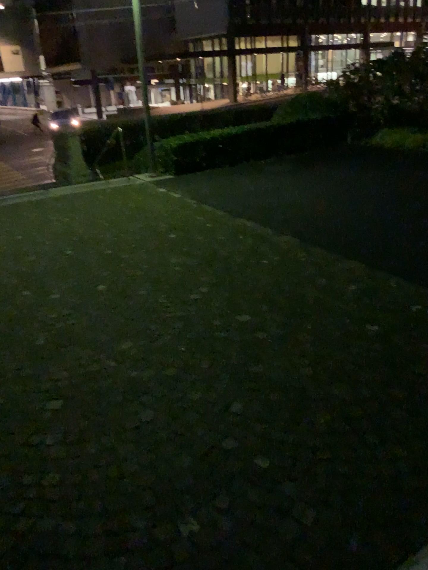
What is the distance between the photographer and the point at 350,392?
2764 mm

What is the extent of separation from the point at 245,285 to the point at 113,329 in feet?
4.11

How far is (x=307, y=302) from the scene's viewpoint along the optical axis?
3.86 metres

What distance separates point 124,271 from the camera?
4.77 meters

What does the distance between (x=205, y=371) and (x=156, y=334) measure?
655 mm

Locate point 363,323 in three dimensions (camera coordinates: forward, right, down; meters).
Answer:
(3.50, 1.11, 0.32)

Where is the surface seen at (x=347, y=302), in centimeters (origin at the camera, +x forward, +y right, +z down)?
(380, 108, 19)

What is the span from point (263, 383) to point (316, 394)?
13.1 inches

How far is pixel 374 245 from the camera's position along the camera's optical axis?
4.91m

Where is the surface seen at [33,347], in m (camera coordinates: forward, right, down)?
(3.51, -1.33, 0.51)

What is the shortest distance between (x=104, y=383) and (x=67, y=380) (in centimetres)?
26

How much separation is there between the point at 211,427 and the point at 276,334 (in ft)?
3.51

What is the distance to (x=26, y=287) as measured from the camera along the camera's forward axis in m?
4.57

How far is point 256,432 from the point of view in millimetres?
2521

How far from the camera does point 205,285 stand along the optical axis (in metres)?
4.33

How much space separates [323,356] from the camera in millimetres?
3131

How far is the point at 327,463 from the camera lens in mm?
2289
